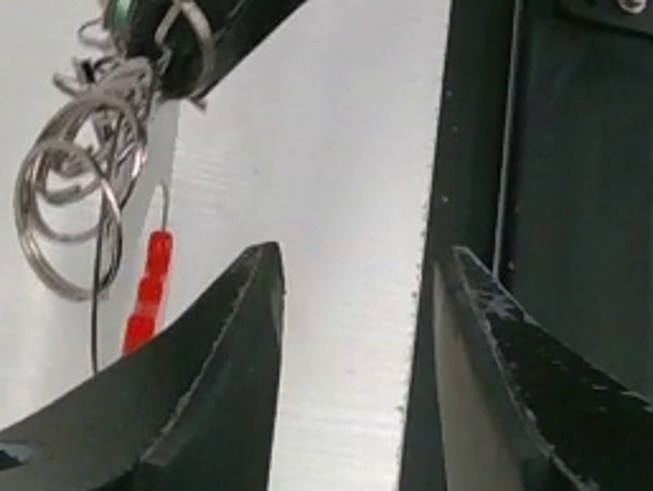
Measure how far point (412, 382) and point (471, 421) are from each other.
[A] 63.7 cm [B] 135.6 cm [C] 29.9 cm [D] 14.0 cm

[C]

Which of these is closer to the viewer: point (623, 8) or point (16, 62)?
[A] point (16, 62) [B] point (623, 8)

[A]

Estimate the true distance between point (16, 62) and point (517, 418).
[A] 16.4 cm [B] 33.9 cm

[B]

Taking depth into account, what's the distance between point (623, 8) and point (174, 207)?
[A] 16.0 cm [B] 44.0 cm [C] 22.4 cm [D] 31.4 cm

[C]

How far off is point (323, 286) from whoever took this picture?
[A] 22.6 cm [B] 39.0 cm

[B]

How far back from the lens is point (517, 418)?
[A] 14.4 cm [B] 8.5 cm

[B]

